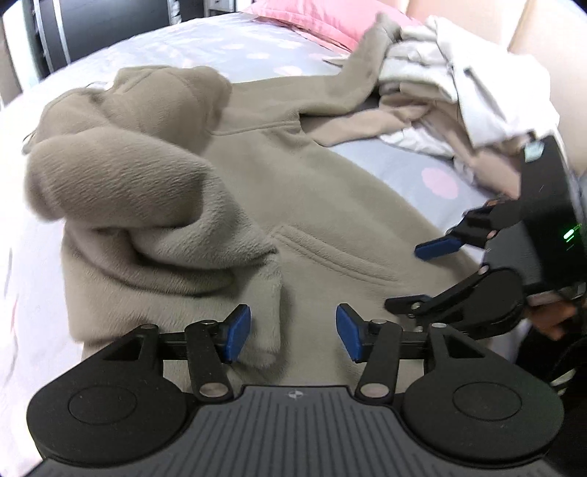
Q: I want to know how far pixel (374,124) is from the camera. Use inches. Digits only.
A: 15.9
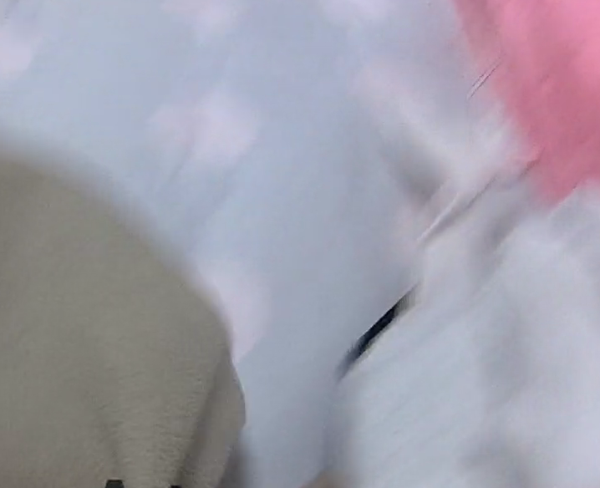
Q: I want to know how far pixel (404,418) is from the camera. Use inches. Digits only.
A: 9.9
